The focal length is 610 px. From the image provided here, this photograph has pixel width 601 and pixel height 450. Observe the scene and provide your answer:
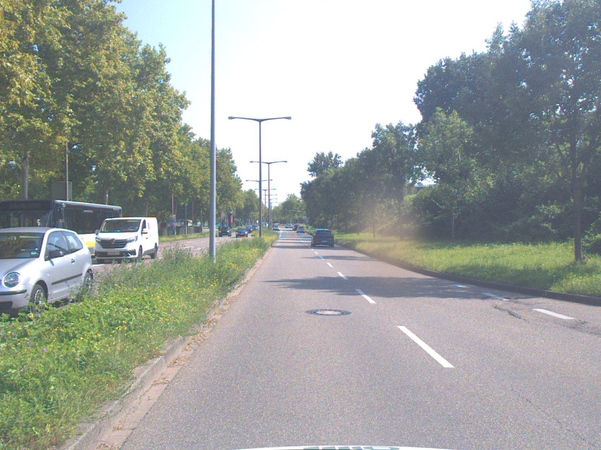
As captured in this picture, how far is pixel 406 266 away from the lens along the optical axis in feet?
81.5

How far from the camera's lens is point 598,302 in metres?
13.1

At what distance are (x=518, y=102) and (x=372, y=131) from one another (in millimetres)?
31541

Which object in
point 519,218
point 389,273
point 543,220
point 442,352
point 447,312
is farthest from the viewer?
point 519,218

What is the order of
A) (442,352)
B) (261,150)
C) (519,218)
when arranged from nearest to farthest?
(442,352), (519,218), (261,150)

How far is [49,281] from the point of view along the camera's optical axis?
400 inches

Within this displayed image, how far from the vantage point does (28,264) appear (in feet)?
32.2

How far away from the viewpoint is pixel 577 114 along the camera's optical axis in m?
18.9

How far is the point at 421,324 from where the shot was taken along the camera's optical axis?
32.4ft

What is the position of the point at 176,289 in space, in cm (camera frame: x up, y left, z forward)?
(-106, 214, 1060)

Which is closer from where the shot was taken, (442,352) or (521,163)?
(442,352)

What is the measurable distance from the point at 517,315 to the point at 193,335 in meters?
6.25

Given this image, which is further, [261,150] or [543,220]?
[261,150]

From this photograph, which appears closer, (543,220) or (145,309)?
(145,309)

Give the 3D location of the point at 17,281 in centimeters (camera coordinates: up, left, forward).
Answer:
(-84, 439, 957)

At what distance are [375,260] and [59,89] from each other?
18.5 meters

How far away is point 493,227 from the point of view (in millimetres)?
33952

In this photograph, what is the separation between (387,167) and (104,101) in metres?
23.1

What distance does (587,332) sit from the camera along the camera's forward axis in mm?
9136

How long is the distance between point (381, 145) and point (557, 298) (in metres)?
34.6

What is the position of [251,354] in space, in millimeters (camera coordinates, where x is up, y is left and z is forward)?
(-1482, 591, 7328)

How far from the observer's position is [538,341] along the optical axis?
8331 millimetres

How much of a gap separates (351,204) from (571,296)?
6227cm
